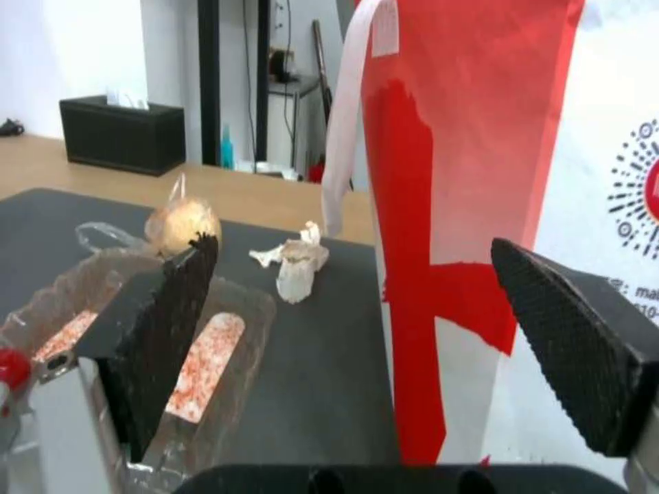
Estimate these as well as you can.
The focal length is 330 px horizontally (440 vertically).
Is the spot at pixel x=443, y=301 nearer the camera than the spot at pixel x=90, y=56, or is it the reverse?
spot at pixel x=443, y=301
Estimate the camera's range to the spot at pixel x=343, y=331. Give it in inches.
15.1
what is the distance from camera to the spot at pixel x=297, y=85 minus the distance to the spot at pixel x=29, y=342
Give it in inches.
67.7
